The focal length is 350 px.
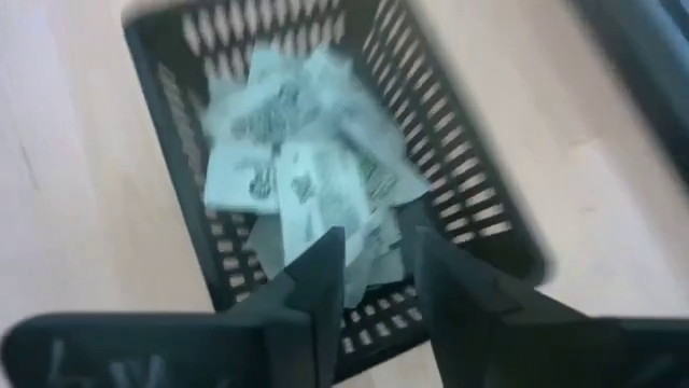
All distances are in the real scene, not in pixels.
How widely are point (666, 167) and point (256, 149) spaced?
8.55 inches

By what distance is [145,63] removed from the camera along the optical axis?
0.437 ft

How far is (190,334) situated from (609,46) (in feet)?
0.835

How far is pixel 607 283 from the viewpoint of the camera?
6.91 inches

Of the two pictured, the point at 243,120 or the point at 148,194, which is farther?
the point at 148,194

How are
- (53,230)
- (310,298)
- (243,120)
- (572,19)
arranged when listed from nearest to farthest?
(310,298)
(243,120)
(53,230)
(572,19)

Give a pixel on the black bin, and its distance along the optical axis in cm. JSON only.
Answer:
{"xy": [463, 194], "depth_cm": 15.1}

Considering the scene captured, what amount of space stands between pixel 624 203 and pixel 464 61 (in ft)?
0.376

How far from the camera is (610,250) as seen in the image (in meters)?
0.179

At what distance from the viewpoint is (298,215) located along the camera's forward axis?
0.435 feet

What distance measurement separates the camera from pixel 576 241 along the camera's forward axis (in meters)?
0.180

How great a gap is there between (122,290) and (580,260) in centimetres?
22.7

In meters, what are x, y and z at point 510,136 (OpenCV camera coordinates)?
(0.091, -0.031, 0.190)

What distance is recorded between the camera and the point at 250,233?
0.158m

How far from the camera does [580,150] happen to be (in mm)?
190

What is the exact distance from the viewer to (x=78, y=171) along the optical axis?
17.6 centimetres

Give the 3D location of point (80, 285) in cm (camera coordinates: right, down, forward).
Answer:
(-12.4, 4.3, 16.5)

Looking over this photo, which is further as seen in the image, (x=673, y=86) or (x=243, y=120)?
(x=673, y=86)
